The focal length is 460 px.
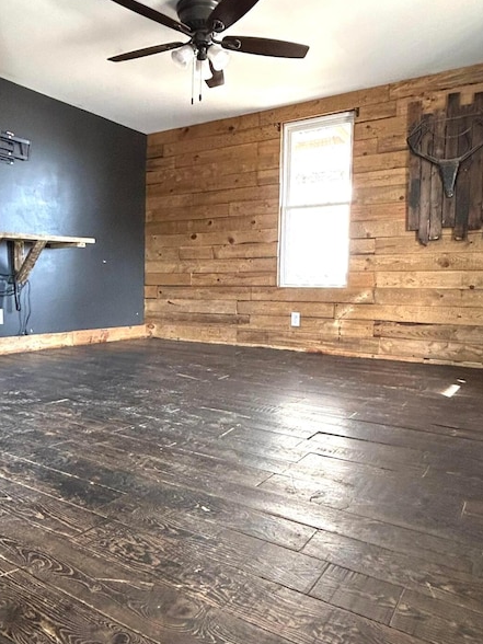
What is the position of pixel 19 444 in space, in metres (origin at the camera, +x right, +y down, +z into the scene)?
(-0.86, 0.47, 1.77)

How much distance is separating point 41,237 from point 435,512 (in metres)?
3.45

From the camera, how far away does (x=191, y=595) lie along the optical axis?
0.94m

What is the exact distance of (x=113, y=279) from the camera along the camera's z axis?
16.5ft

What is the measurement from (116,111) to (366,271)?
9.66 feet

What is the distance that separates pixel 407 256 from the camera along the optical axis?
3926mm

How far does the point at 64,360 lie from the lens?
11.9ft

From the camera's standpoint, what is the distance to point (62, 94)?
4.15 metres

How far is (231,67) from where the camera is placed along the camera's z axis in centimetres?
356

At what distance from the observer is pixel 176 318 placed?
17.2 ft

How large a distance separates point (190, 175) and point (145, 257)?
109 centimetres

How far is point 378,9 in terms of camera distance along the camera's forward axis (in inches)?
111

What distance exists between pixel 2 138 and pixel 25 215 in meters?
0.65

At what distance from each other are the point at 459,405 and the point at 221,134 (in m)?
3.61

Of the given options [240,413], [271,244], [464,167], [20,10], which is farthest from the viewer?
[271,244]

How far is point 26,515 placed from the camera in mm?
1237

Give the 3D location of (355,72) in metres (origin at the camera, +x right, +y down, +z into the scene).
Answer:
(0.91, -2.01, 3.71)

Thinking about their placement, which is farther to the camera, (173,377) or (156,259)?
(156,259)

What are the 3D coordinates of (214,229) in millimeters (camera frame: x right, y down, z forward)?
(-298, -995, 4913)

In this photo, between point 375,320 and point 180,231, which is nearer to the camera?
point 375,320

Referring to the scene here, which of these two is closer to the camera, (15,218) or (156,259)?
(15,218)

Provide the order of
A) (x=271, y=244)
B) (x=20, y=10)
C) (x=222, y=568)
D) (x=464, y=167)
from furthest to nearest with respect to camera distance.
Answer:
(x=271, y=244)
(x=464, y=167)
(x=20, y=10)
(x=222, y=568)

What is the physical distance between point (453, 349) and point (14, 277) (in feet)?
12.3
